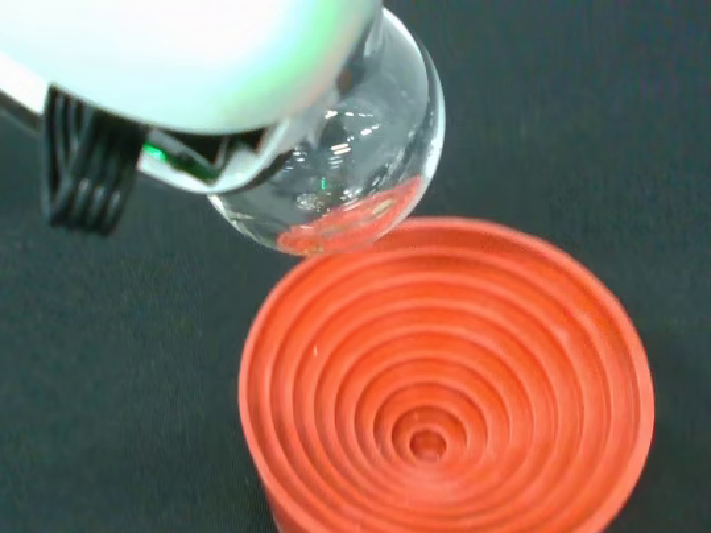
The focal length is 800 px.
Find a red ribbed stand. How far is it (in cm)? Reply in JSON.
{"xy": [445, 383], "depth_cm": 21.8}
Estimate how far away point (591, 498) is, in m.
0.175
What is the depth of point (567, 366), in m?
0.201
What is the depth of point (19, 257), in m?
0.288
